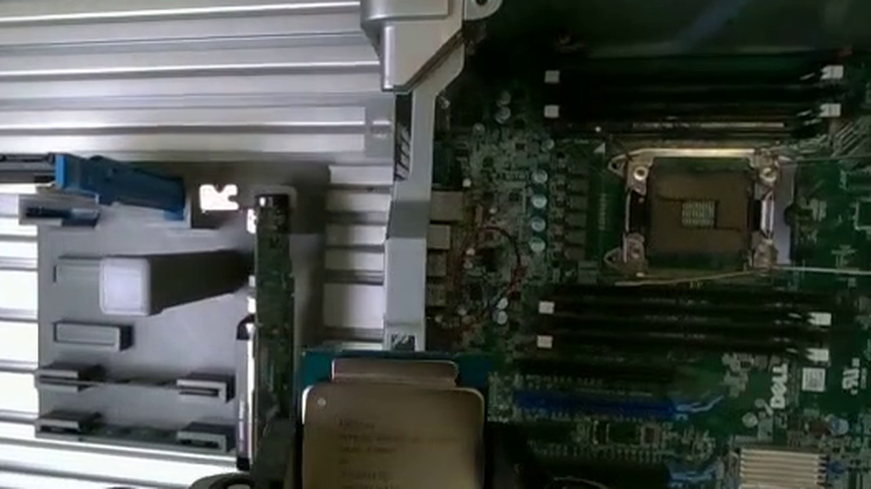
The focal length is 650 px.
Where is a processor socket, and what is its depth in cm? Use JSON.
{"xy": [703, 208], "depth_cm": 37.9}
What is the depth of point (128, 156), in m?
0.471
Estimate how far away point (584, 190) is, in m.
0.388
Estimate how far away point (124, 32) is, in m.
0.467
